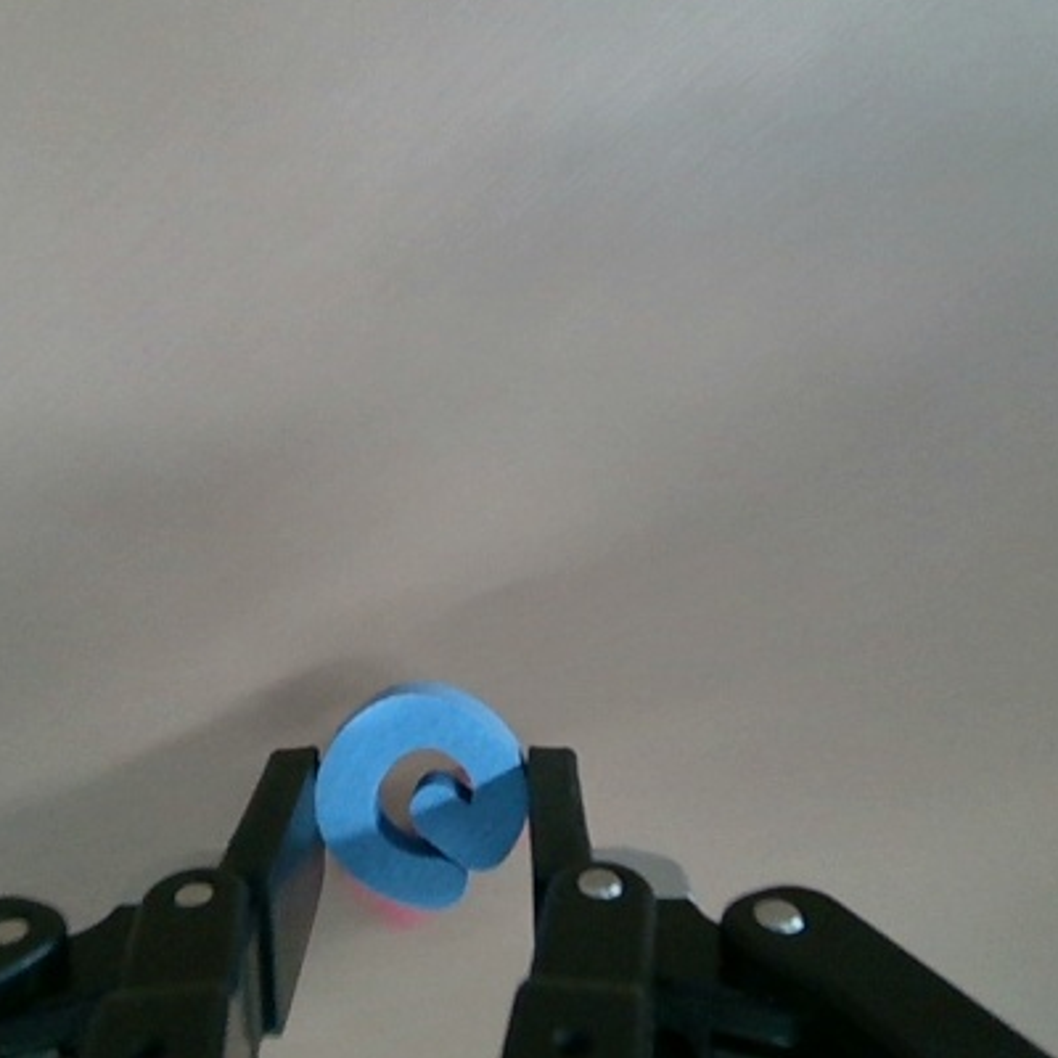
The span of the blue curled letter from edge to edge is 32 mm.
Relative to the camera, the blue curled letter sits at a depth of 147 mm.
